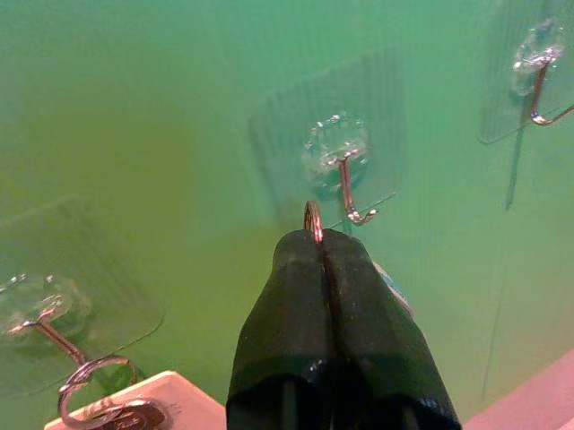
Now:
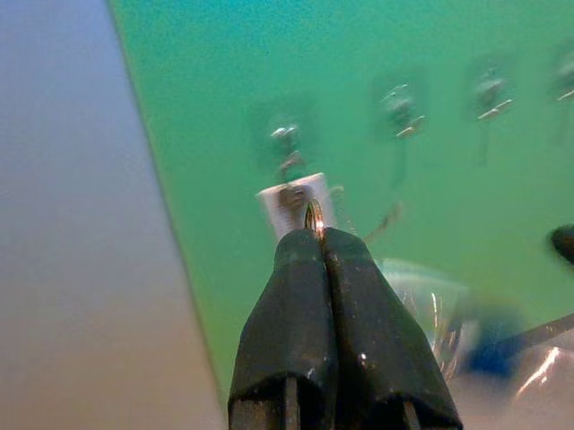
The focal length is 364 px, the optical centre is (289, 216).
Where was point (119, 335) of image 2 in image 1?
out of view
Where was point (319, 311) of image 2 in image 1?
on the gripper
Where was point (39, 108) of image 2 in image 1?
out of view
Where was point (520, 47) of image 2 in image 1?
out of view
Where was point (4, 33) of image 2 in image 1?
out of view
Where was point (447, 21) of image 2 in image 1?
out of view
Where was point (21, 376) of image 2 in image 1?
out of view
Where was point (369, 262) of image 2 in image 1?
on the gripper
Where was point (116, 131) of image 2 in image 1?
out of view
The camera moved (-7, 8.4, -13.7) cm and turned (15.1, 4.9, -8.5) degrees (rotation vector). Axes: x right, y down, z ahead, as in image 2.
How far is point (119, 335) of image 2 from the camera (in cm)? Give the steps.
Same point in image 1: out of view, so can't triangulate
Depth ≈ 25.0 cm
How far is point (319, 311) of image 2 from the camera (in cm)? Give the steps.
Same point in image 1: it moves with the camera, so can't triangulate
Depth ≈ 6.3 cm
